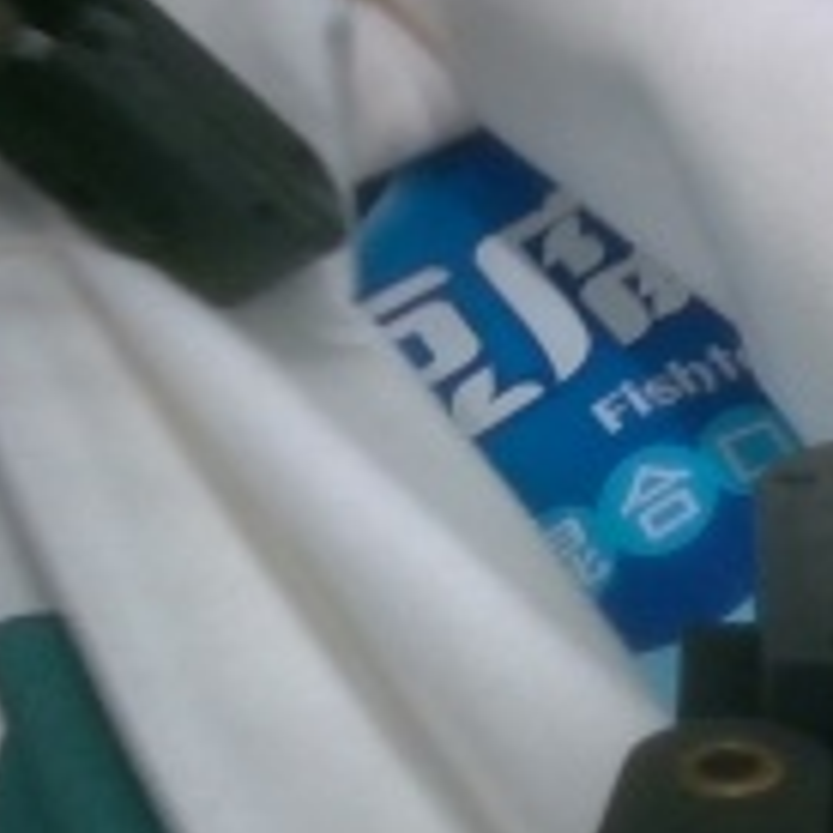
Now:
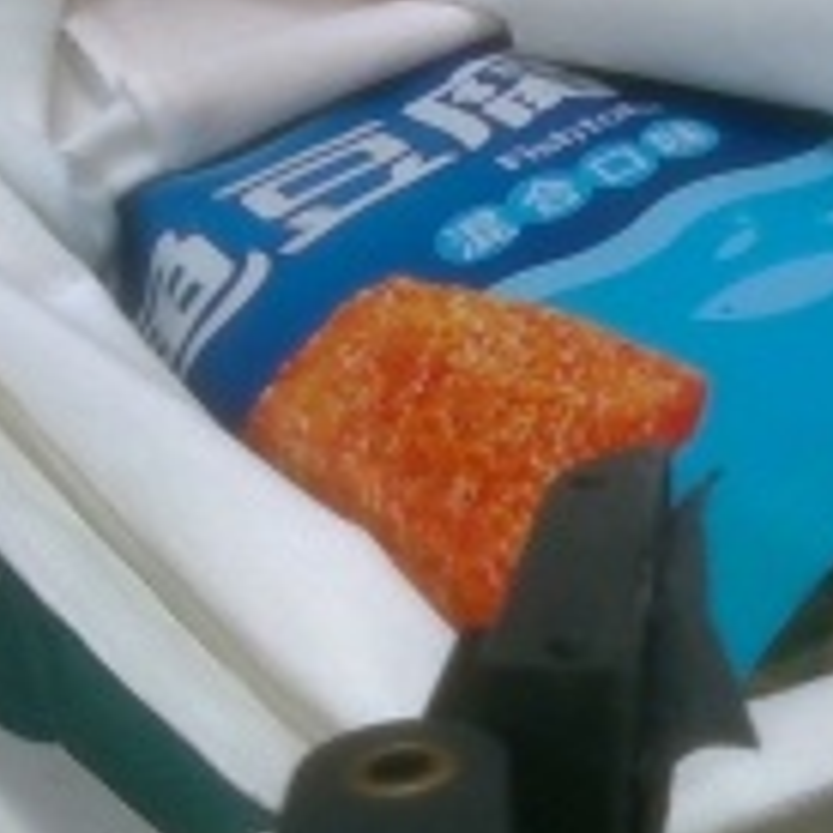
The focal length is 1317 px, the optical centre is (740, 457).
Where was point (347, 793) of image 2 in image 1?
on the gripper
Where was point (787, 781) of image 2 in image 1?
out of view
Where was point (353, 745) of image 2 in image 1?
on the gripper
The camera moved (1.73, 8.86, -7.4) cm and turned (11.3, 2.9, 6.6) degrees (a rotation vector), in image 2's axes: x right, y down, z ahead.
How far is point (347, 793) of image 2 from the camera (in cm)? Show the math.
In image 1: it moves with the camera, so can't triangulate
Depth ≈ 6.7 cm
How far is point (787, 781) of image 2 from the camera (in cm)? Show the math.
In image 1: out of view, so can't triangulate
Depth ≈ 13.2 cm
